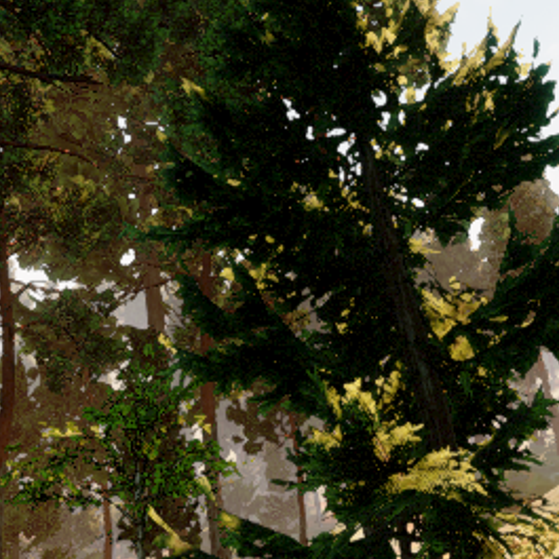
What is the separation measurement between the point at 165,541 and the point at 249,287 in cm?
287

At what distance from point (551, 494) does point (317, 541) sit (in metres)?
36.3

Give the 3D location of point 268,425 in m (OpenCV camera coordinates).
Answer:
(-0.51, 9.17, 46.32)

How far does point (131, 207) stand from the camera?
5031cm

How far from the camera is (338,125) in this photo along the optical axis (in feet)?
25.9

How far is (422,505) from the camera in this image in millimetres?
7993

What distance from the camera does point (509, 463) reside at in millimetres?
5690

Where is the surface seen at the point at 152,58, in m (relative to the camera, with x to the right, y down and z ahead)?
(-4.05, -7.26, 21.33)

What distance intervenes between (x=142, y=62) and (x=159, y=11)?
5.65 ft

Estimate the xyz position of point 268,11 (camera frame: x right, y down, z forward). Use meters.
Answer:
(-0.14, -3.94, 9.43)

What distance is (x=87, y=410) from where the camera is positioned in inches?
710

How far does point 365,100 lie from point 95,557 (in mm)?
88483

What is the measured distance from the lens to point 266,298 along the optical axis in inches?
1879

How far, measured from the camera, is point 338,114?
779cm

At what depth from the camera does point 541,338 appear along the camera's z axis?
6.35 meters

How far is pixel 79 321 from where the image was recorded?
33187 millimetres
